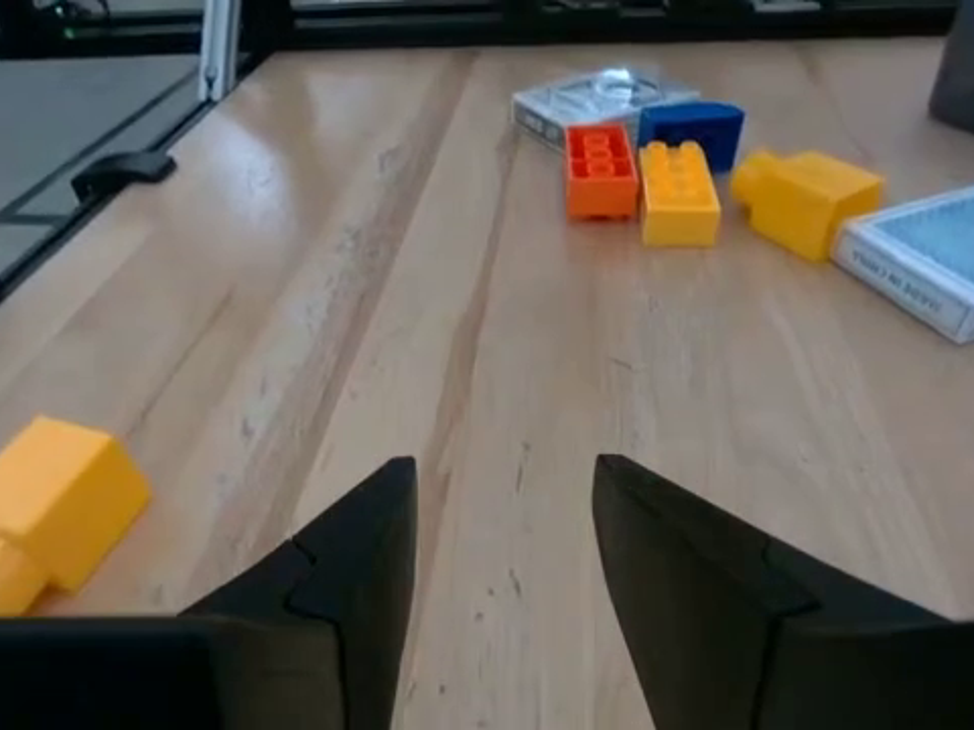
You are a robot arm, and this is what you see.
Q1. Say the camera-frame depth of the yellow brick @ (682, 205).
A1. roughly 29.5 centimetres

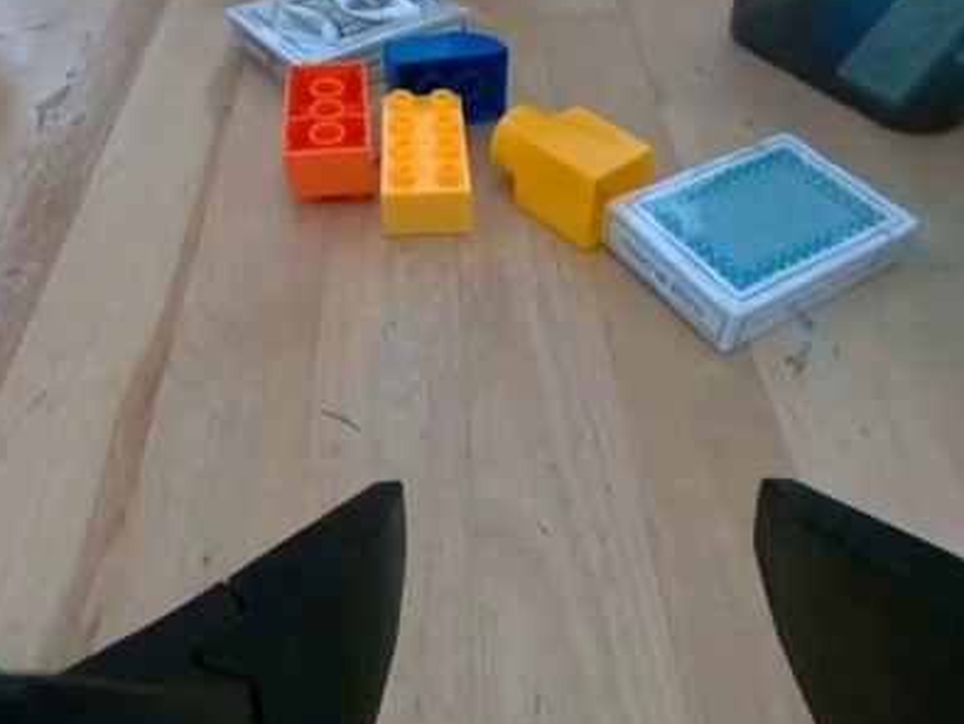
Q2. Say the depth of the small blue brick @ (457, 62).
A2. roughly 32.1 centimetres

